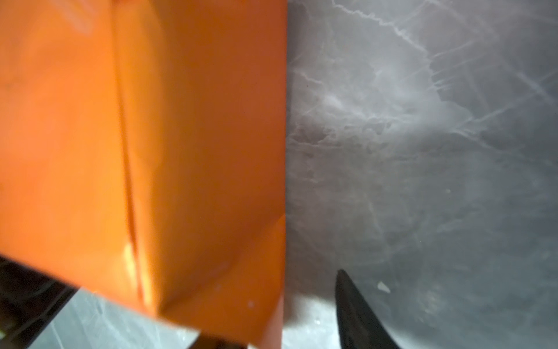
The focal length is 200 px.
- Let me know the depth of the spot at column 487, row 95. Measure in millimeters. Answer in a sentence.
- In this image, the depth of the spot at column 487, row 95 is roughly 81 millimeters.
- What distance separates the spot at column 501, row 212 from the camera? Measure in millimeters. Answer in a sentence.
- In camera coordinates, the spot at column 501, row 212 has a depth of 81 millimeters.
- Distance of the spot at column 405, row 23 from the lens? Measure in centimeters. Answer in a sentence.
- From the viewpoint of this photo, the spot at column 405, row 23 is 9.0 centimeters away.
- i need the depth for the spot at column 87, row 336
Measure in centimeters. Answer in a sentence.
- From the viewpoint of this photo, the spot at column 87, row 336 is 18.9 centimeters away.
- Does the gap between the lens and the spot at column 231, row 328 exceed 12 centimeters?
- no
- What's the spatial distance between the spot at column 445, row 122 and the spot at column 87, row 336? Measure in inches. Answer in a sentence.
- Measured in 3D, the distance from the spot at column 445, row 122 to the spot at column 87, row 336 is 13.0 inches.
